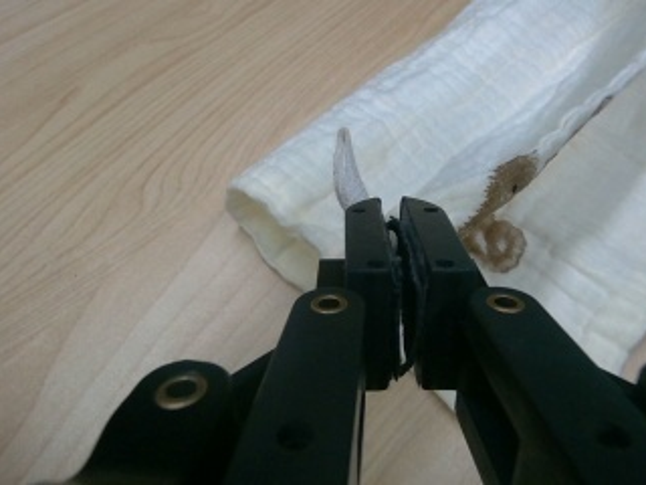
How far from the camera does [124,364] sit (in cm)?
16.4

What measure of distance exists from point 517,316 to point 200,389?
50mm

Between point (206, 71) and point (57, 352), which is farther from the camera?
point (206, 71)

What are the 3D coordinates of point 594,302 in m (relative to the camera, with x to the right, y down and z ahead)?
(0.106, 0.023, 0.162)

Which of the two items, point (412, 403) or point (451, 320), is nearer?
point (451, 320)

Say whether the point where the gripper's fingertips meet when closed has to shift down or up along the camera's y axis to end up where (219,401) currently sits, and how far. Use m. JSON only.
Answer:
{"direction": "down", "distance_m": 0.019}

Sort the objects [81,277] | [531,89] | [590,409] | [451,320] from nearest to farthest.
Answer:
[590,409], [451,320], [81,277], [531,89]

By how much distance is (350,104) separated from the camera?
0.20m

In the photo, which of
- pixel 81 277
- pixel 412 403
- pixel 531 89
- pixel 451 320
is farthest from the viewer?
pixel 531 89

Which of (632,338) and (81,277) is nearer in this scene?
(632,338)

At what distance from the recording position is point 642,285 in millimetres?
163

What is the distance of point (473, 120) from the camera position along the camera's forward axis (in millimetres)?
199

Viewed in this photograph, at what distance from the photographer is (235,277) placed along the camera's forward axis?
0.576 ft

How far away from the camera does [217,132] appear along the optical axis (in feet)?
0.69

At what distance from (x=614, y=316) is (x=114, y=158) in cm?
22.1

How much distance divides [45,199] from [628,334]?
0.24 meters

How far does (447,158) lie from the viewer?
0.19m

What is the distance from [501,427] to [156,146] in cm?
18.9

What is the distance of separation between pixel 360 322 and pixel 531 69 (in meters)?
0.20

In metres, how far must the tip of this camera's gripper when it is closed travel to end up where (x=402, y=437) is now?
0.07

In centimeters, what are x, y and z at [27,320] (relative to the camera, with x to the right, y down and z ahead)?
(-11.0, 2.9, 17.3)

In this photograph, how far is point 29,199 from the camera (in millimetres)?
197

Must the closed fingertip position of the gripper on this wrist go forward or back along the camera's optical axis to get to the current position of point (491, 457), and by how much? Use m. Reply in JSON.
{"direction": "back", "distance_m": 0.046}

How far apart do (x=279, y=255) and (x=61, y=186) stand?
103mm

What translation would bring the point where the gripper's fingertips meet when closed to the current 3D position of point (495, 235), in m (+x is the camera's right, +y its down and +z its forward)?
(0.051, -0.005, 0.062)

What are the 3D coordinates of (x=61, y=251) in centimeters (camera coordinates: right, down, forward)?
(-10.5, 0.4, 18.5)

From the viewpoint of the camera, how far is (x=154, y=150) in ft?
0.68
